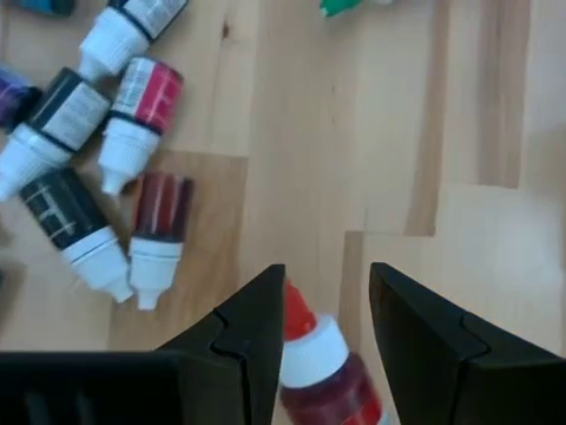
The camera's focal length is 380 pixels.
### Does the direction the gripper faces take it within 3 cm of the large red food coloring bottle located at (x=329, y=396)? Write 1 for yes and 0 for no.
0

